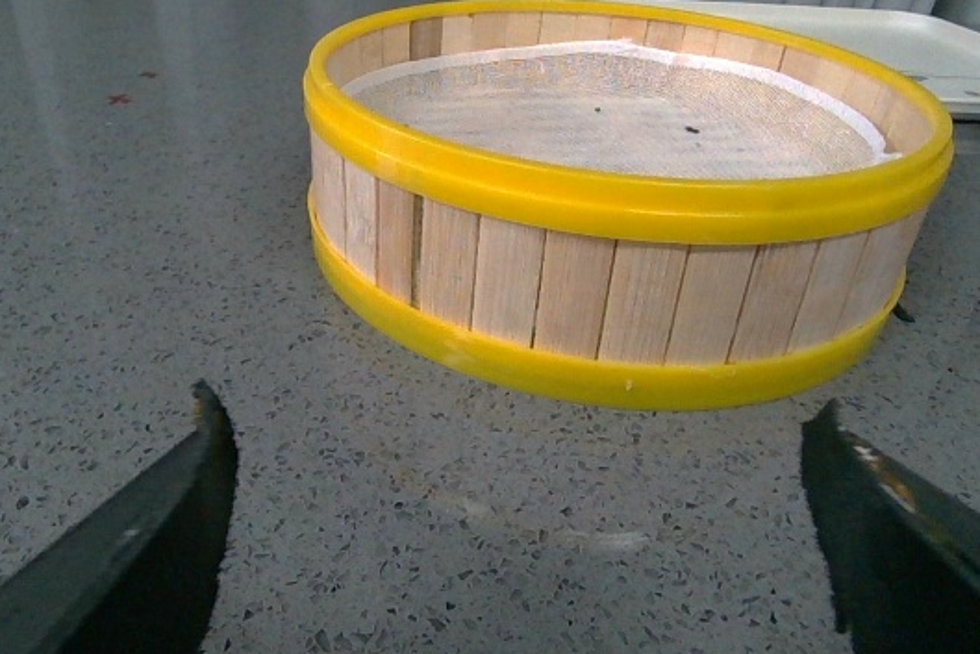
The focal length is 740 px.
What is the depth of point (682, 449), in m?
0.192
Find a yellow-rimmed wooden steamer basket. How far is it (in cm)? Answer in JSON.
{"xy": [551, 278], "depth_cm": 18.7}
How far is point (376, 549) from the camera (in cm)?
16.1
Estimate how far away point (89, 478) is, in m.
0.173
